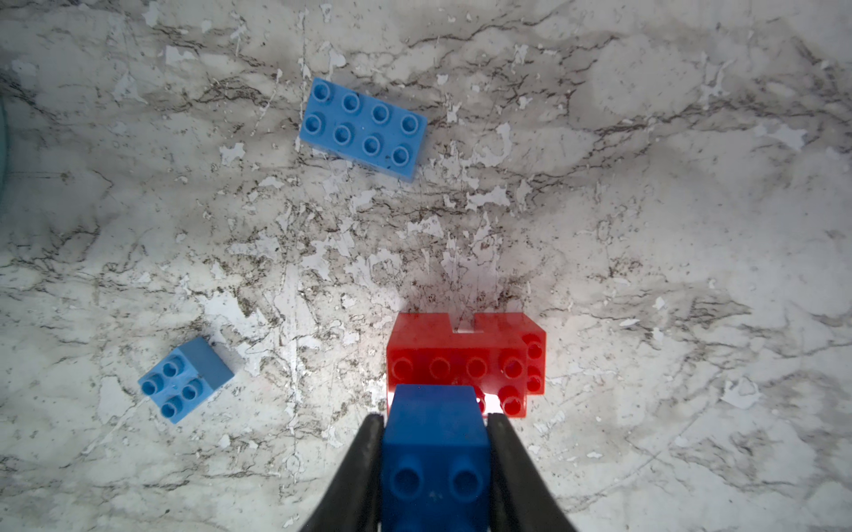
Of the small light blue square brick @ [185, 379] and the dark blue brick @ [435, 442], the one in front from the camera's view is the dark blue brick.
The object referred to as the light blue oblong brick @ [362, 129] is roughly six centimetres long.
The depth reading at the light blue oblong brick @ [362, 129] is sixteen centimetres.
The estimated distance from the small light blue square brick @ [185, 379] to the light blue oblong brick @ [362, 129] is seventeen centimetres.
